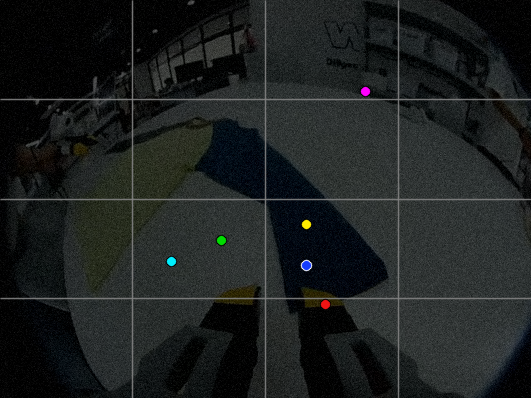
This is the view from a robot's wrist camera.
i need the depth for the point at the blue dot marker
Its depth is about 14.4 cm.

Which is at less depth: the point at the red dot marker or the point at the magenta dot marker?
The point at the red dot marker is nearer the lens.

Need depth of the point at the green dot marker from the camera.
16.8 cm or so.

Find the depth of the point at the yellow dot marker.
Roughly 17.3 cm.

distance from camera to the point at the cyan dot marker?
Around 15.2 cm.

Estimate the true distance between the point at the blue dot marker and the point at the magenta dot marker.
Close to 255.3 cm.

